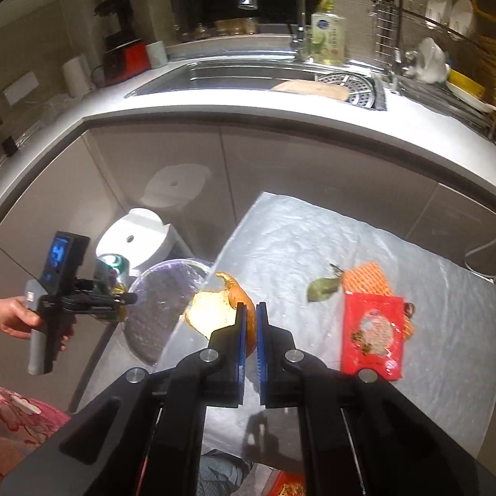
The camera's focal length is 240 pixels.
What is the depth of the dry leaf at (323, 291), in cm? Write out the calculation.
Physical size ≈ 3.5 cm
Edges: (322, 277), (324, 301)
Size in pixels = √((324 − 322)² + (301 − 277)²) = 24 px
Distance = focal length × physical size / size in pixels = 240 × 3.5 / 24 = 35.0 cm
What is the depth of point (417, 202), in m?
0.37
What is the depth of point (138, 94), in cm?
54.7
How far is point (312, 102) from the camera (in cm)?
36.7
